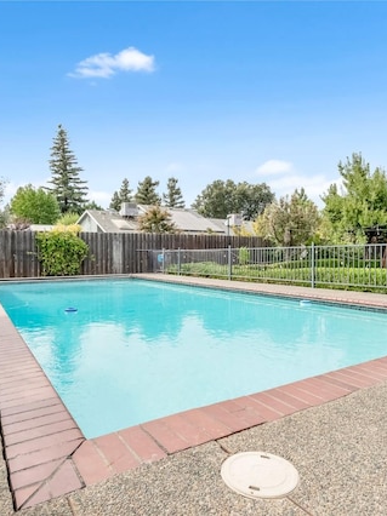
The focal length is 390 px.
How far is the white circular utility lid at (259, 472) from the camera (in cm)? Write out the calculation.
Edge pixels: (220, 476), (299, 476)
Real size ≈ 34.4 cm
Apparent size = 299 - 220 = 79 px
Distance from the camera = focal length × real size / apparent size = 390 × 34.4 / 79 = 169.8 cm
